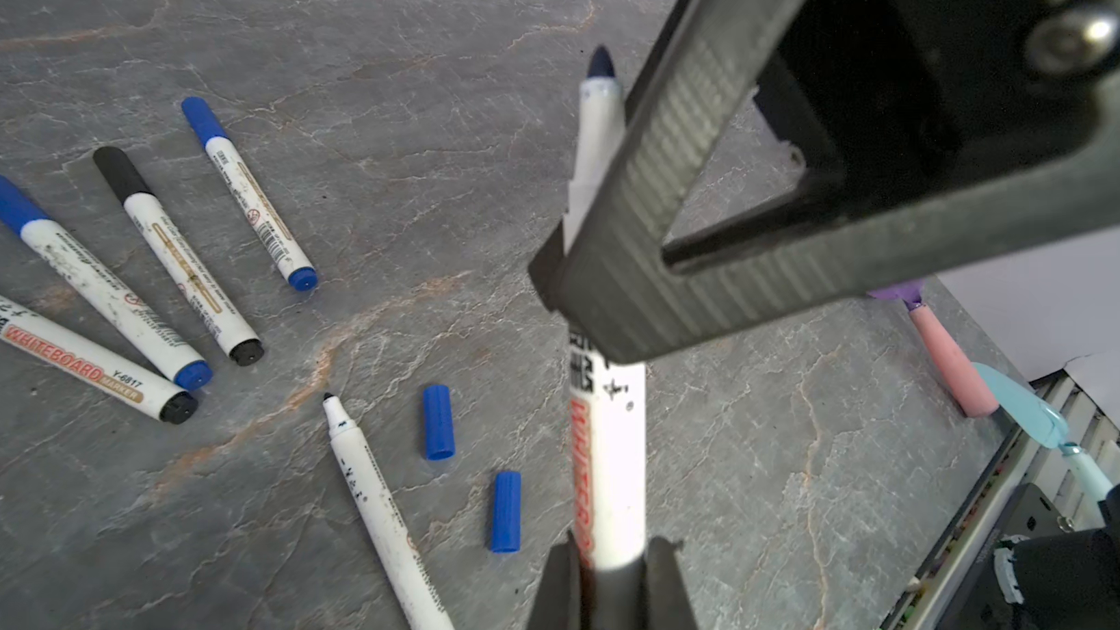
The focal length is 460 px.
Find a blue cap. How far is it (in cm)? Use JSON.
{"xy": [438, 423], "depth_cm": 23.3}
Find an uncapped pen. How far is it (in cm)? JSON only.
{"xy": [610, 447], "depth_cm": 7.8}
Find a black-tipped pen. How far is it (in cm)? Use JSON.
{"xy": [390, 530], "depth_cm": 20.1}
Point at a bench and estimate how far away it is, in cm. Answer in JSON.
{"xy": [360, 48], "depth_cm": 36.5}
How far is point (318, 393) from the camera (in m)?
0.230
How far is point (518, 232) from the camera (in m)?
0.329
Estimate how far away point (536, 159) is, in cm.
37.5
